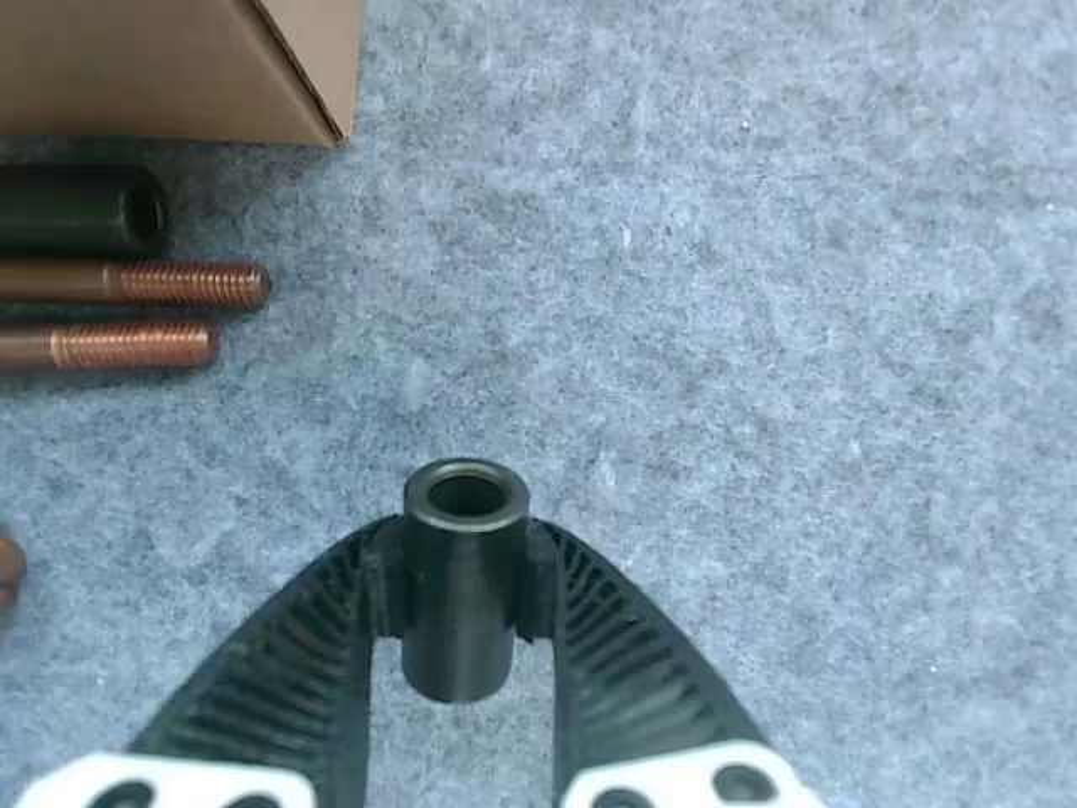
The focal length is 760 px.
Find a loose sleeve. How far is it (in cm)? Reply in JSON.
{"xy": [76, 211], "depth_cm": 15.0}
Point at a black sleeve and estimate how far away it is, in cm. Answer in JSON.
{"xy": [453, 640], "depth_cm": 11.5}
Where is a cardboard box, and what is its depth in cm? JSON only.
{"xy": [170, 69], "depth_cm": 13.1}
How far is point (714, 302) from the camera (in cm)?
16.0
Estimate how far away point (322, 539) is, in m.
0.159
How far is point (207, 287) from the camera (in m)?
0.157
